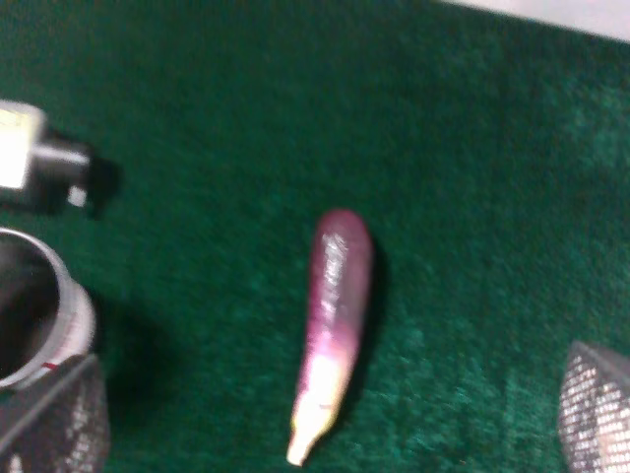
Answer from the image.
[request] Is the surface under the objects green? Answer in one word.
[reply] Yes
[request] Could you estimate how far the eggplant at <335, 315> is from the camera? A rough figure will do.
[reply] ~0.40 m
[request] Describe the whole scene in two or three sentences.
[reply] A slender purple eggplant with a pale, whitish end lies on a dark green, fabric-like surface. At the left are a partly visible dark object with a pale label and a round, open container with a dark interior. Textured gripper fingers show at the lower left and right edges.
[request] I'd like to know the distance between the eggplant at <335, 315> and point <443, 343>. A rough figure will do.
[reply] ~0.10 m
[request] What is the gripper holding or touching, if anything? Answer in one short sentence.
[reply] The gripper doesn't appear to be holding anything.
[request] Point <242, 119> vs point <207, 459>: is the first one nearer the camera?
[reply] no
